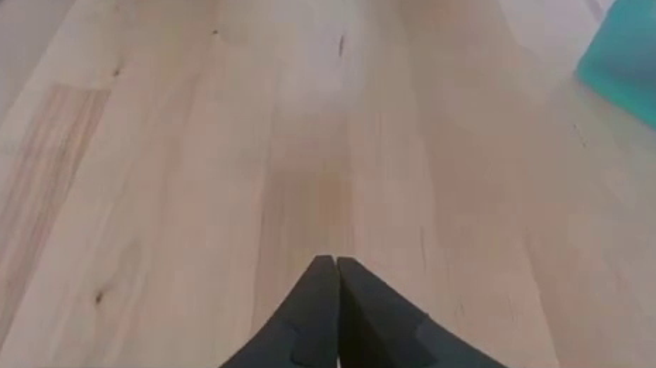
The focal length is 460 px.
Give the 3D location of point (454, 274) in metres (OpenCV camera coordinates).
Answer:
(0.063, 0.045, 0.230)

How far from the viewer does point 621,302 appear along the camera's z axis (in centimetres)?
24.0

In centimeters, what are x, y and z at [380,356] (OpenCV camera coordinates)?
(0.8, 2.6, 6.9)

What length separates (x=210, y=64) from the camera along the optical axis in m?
0.30

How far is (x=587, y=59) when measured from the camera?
36.7cm

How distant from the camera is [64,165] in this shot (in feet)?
0.73

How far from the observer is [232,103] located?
277mm

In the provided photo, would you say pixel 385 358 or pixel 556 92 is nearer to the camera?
pixel 385 358

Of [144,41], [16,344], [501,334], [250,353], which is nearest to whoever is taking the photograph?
[250,353]

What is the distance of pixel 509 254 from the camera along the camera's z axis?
0.24 meters

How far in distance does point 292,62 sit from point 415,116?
3.54 inches

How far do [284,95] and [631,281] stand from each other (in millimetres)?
221

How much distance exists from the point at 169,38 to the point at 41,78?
85mm

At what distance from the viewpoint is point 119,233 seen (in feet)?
0.68

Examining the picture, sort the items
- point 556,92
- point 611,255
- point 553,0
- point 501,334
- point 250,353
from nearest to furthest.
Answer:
point 250,353
point 501,334
point 611,255
point 556,92
point 553,0

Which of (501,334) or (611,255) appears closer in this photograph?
(501,334)

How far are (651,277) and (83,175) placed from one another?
0.993 feet

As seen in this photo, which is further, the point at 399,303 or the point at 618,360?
the point at 618,360

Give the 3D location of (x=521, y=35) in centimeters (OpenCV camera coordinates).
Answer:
(16.0, -12.3, 39.8)

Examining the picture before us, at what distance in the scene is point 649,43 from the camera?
0.33 meters

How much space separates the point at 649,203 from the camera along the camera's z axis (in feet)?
0.96

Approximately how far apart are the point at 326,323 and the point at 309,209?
167 mm

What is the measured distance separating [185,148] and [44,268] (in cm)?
9.3
